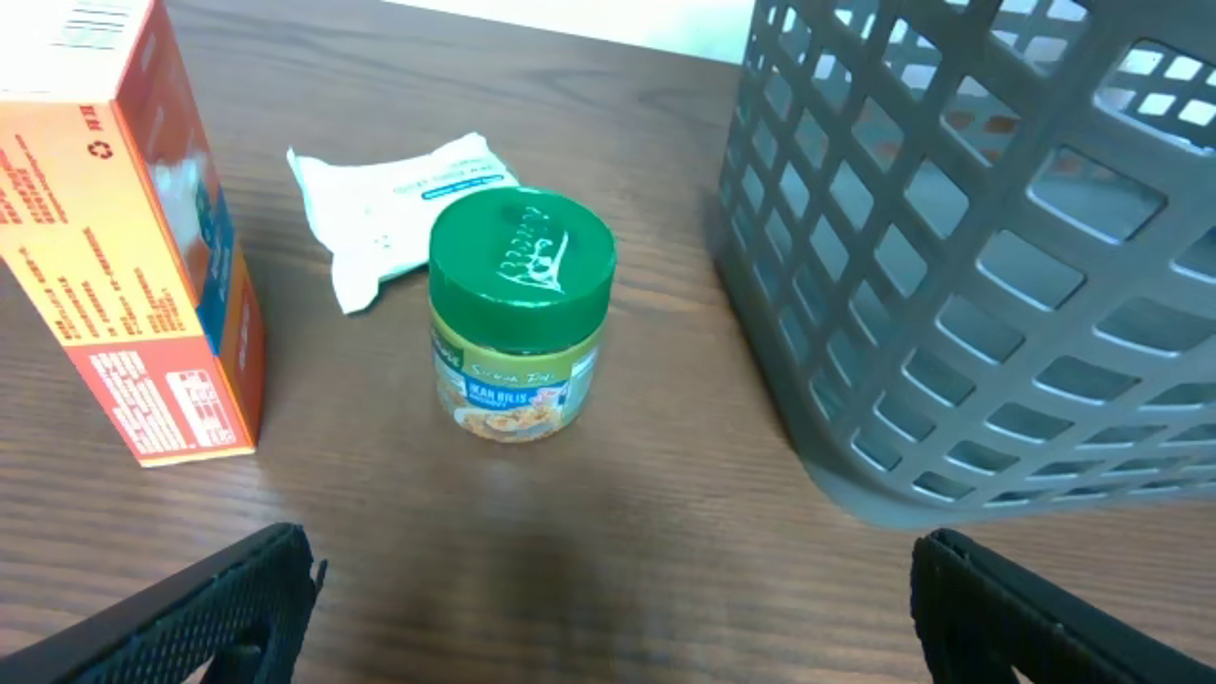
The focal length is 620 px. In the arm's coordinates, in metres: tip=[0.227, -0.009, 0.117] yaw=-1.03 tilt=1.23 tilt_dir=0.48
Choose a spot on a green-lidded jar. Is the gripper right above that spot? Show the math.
Green-lidded jar: pixel (521, 312)
Going straight down, the gripper lands: below the image
Offset right in the image ≈ -0.020 m
Offset up in the image ≈ 0.102 m
Image right, in the arm's axes = (cos(yaw), sin(yaw)) = (cos(-1.03), sin(-1.03)) = (0.515, -0.857)
Image up, in the arm's axes = (-sin(yaw), cos(yaw)) = (0.857, 0.515)
Move = offset right * image right + offset up * image up = -0.020 * (0.515, -0.857) + 0.102 * (0.857, 0.515) = (0.077, 0.070) m
New position = tip + move = (0.227, -0.009) + (0.077, 0.070) = (0.304, 0.061) m
Length of the move = sqrt(0.077^2 + 0.070^2) = 0.104 m
Lined up (within 0.02 m)? 0.104 >= 0.02, so no
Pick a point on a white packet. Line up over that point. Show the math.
White packet: pixel (398, 190)
Going straight down, the gripper lands: below the image
Offset right in the image ≈ -0.089 m
Offset up in the image ≈ 0.215 m
Image right, in the arm's axes = (cos(yaw), sin(yaw)) = (cos(-1.03), sin(-1.03)) = (0.515, -0.857)
Image up, in the arm's axes = (-sin(yaw), cos(yaw)) = (0.857, 0.515)
Move = offset right * image right + offset up * image up = -0.089 * (0.515, -0.857) + 0.215 * (0.857, 0.515) = (0.138, 0.187) m
New position = tip + move = (0.227, -0.009) + (0.138, 0.187) = (0.365, 0.178) m
Length of the move = sqrt(0.138^2 + 0.187^2) = 0.232 m
Already lined up (within 0.02 m)? 0.232 >= 0.02, so no
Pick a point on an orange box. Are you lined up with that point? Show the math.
Orange box: pixel (132, 247)
Going straight down, the gripper lands: below the image
Offset right in the image ≈ -0.123 m
Offset up in the image ≈ 0.087 m
Image right, in the arm's axes = (cos(yaw), sin(yaw)) = (cos(-1.03), sin(-1.03)) = (0.515, -0.857)
Image up, in the arm's axes = (-sin(yaw), cos(yaw)) = (0.857, 0.515)
Move = offset right * image right + offset up * image up = -0.123 * (0.515, -0.857) + 0.087 * (0.857, 0.515) = (0.011, 0.150) m
New position = tip + move = (0.227, -0.009) + (0.011, 0.150) = (0.238, 0.141) m
Length of the move = sqrt(0.011^2 + 0.150^2) = 0.150 m
Lined up (within 0.02 m)? 0.150 >= 0.02, so no
